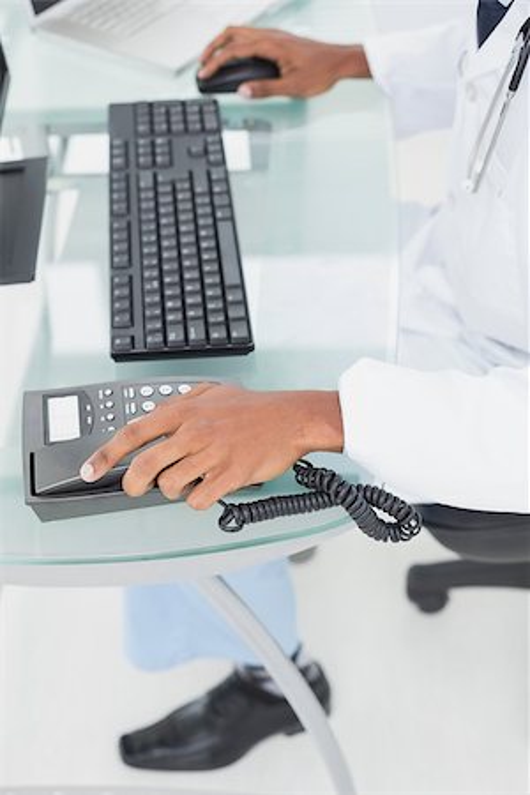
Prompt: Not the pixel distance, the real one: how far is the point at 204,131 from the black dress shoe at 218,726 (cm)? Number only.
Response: 86.7

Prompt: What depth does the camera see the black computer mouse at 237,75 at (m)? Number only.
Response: 2.302

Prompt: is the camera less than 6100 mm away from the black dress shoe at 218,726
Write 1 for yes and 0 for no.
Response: 1

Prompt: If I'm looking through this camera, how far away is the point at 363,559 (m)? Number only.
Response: 2.774

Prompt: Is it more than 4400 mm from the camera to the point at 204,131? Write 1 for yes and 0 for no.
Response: 0

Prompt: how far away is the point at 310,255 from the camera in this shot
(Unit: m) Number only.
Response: 2.099

